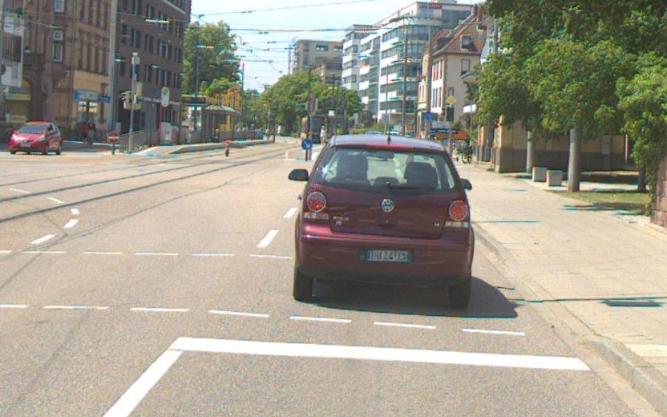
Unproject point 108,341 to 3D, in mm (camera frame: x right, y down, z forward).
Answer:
(-1561, 876, 9200)

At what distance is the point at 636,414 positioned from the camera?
7.43 metres

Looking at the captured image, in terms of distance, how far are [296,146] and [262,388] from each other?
59933 mm

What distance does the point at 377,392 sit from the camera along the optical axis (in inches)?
308

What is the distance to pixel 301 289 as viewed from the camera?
1125 cm

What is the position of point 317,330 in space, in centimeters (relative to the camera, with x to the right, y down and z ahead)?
(-11, 88, 992)

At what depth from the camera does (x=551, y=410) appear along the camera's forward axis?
742cm

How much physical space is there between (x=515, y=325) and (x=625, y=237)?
27.7ft

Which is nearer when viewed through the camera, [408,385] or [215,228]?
[408,385]

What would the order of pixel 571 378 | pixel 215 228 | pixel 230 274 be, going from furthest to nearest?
pixel 215 228, pixel 230 274, pixel 571 378

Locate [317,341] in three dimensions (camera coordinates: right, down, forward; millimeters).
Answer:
(-115, 917, 9530)

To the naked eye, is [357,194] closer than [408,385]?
No

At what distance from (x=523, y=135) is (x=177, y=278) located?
45448 millimetres

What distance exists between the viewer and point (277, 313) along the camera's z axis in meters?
10.8

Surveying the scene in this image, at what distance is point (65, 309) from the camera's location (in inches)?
421

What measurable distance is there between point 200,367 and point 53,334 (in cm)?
178

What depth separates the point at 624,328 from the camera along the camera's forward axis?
1051 cm

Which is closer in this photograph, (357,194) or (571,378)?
(571,378)

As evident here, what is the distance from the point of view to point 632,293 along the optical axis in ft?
42.5

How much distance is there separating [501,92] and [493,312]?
3990 cm

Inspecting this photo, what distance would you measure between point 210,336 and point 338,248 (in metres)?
1.86

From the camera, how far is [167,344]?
9.07 m

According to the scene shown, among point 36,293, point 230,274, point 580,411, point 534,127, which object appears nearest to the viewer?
point 580,411
